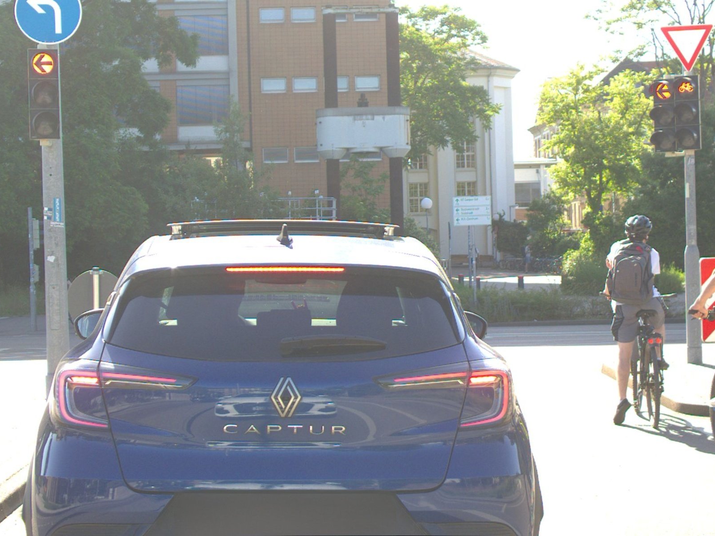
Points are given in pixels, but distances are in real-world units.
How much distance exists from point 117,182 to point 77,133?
2474 millimetres

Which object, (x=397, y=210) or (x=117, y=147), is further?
(x=397, y=210)

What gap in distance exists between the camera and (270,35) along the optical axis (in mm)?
79355

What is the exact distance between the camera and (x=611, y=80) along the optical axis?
71252mm

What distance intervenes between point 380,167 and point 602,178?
1399 cm

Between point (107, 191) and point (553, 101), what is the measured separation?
3248 centimetres

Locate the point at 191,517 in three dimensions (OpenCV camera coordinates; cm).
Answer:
(-53, 79, 489)

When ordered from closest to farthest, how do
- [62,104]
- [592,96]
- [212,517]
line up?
[212,517]
[62,104]
[592,96]

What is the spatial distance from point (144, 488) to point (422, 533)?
0.89 m

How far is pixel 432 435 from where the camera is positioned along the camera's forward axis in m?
4.93

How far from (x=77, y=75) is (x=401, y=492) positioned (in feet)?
194

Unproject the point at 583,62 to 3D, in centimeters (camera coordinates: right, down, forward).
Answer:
(1174, -1058, 7962)

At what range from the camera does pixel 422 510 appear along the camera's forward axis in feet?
16.0

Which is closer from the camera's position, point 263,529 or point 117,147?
point 263,529

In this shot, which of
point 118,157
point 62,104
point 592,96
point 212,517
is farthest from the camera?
point 592,96

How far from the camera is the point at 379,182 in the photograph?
227 ft

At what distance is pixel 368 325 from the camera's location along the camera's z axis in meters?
4.92

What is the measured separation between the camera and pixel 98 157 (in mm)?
52367

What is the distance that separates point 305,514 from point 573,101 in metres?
75.5

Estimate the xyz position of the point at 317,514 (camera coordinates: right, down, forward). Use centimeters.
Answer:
(-13, 79, 495)

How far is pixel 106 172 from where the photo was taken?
172 ft

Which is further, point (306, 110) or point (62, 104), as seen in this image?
point (306, 110)

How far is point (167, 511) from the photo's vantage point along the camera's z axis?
4.86m
